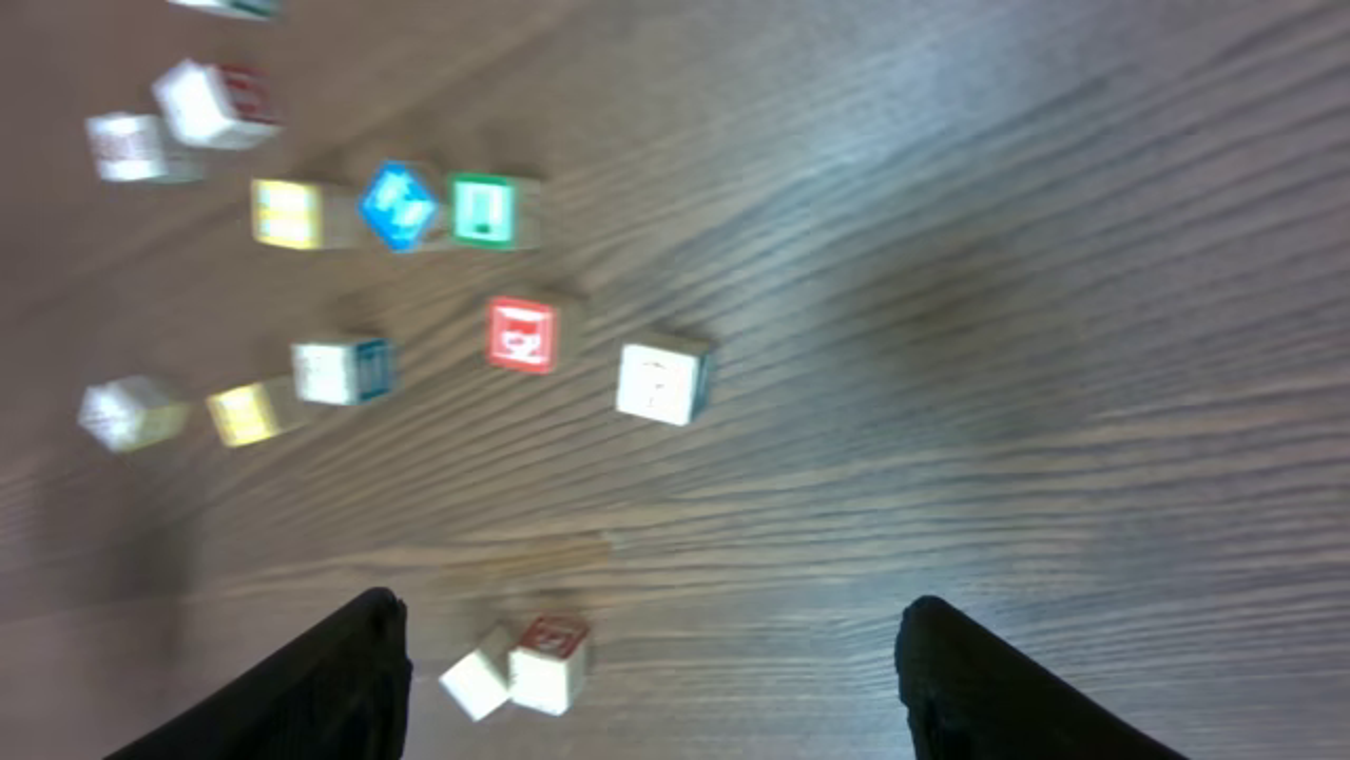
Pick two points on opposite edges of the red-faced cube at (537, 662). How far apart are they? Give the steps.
True size ≈ 3.8 cm
Edges: (510, 660), (586, 668)
Apparent size = √((586 - 510)² + (668 - 660)²) = 76 px
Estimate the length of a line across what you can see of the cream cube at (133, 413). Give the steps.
True size ≈ 4.2 cm
Edges: (124, 378), (142, 446)
Apparent size = √((142 - 124)² + (446 - 378)²) = 70 px
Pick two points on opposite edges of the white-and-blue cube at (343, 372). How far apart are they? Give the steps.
True size ≈ 3.3 cm
Edges: (343, 338), (343, 404)
Apparent size = 404 - 338 = 66 px
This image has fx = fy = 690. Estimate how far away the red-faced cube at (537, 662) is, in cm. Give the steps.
Distance = focal length × true size / apparent size = 690 × 3.8 / 76 = 34.5 cm
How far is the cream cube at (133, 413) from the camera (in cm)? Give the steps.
Distance = focal length × true size / apparent size = 690 × 4.2 / 70 = 41.4 cm
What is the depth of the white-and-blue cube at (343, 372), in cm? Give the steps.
Distance = focal length × true size / apparent size = 690 × 3.3 / 66 = 34.5 cm
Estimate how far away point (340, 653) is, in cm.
7.3
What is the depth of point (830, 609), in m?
0.31
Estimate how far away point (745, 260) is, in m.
0.29
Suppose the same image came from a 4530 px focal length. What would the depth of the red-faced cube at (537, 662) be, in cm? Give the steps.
Distance = focal length × true size / apparent size = 4530 × 3.8 / 76 = 226.5 cm
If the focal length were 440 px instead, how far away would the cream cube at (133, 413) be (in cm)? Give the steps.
Distance = focal length × true size / apparent size = 440 × 4.2 / 70 = 26.4 cm
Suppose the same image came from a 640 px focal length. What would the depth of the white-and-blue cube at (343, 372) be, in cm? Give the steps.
Distance = focal length × true size / apparent size = 640 × 3.3 / 66 = 32.0 cm
